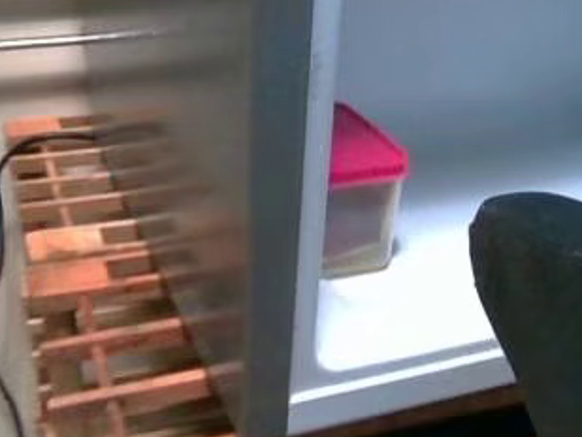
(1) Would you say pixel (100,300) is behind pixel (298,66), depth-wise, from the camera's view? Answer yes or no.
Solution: yes
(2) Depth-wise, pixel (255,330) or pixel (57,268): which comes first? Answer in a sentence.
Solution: Checking pixel (255,330) against pixel (57,268), the one with less depth is pixel (255,330).
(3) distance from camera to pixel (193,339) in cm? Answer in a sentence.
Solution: Seen from the camera, pixel (193,339) lies at a depth of 43 centimetres.
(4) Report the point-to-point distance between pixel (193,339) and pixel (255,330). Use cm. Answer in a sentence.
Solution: The estimated distance from pixel (255,330) to pixel (193,339) is 9 centimetres.
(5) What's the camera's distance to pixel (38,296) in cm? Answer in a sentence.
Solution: From where the picture was taken, pixel (38,296) is about 48 centimetres away.
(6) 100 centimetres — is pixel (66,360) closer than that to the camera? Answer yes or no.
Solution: yes
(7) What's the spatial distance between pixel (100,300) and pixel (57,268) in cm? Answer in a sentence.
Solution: Taking depth into account, pixel (100,300) and pixel (57,268) are 4 centimetres apart.
